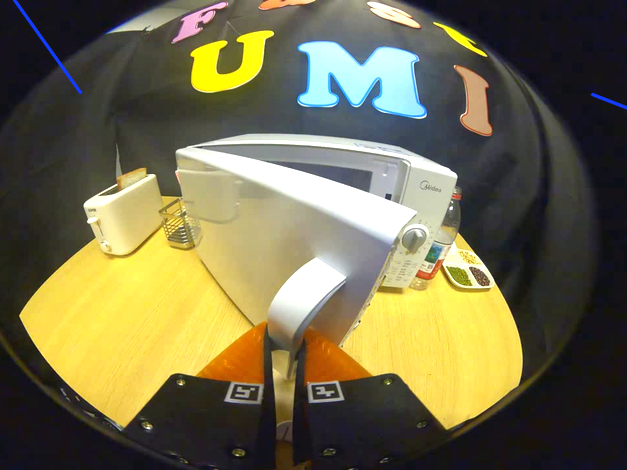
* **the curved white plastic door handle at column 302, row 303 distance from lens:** 0.10 m
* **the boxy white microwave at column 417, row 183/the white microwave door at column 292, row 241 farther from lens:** the boxy white microwave
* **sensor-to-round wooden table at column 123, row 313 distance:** 0.23 m
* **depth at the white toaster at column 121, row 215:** 0.33 m
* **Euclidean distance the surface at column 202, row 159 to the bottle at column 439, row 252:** 0.36 m
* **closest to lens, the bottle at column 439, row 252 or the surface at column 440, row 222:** the surface at column 440, row 222
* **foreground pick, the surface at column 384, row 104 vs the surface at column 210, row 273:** the surface at column 210, row 273
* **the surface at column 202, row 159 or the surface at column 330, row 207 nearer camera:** the surface at column 330, row 207
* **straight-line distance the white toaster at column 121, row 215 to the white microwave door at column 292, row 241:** 0.45 m
